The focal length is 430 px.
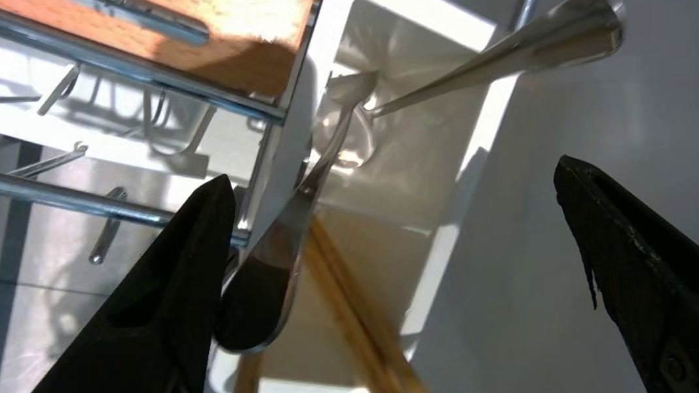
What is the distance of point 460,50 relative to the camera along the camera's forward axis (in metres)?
0.144

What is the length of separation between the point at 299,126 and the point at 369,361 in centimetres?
9.5

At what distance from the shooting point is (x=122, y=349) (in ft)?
0.228

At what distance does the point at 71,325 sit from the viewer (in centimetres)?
69.7

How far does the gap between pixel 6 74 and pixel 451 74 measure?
0.653ft

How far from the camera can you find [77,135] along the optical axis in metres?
0.209

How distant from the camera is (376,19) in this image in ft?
0.466

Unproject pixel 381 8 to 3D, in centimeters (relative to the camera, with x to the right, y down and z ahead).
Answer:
(1.0, -5.9, 13.5)

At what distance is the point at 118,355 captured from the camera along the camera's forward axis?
0.225ft

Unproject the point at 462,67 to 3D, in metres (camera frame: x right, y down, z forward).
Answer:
(0.040, -0.045, 0.149)

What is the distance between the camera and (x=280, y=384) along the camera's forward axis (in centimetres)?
16.5

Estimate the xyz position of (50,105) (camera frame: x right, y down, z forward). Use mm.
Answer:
(-141, -43, 211)

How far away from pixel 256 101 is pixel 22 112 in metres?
0.131

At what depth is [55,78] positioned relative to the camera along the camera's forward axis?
0.212 meters

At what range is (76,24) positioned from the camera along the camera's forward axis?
133mm

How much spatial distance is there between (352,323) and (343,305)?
0.48 inches
